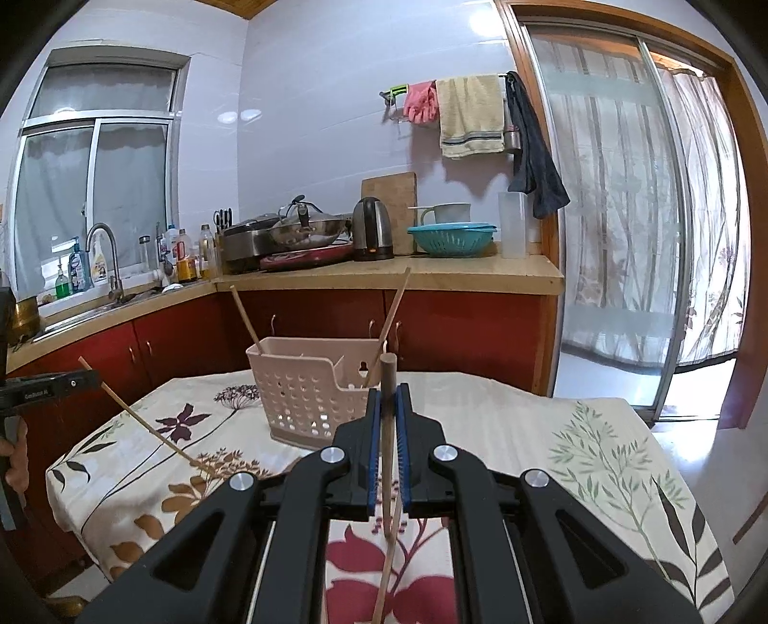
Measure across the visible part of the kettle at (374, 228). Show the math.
Physical span ~ 13.6 cm
Edges: (352, 229), (391, 228)
Span in pixels = sqrt((391 - 352)**2 + (229 - 228)**2) = 39 px
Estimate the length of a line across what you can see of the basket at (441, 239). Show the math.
Physical span ~ 25.8 cm
Edges: (415, 241), (492, 239)
Span in pixels = sqrt((492 - 415)**2 + (241 - 239)**2) = 77 px
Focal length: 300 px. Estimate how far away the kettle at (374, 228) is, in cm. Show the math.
Distance = focal length * physical span / span in pixels = 300 * 13.6 / 39 = 104.6 cm
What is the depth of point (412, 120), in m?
0.922
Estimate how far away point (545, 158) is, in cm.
79.9
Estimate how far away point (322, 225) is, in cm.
100.3
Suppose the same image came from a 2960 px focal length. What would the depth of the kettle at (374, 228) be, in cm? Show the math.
Distance = focal length * physical span / span in pixels = 2960 * 13.6 / 39 = 1032.2 cm
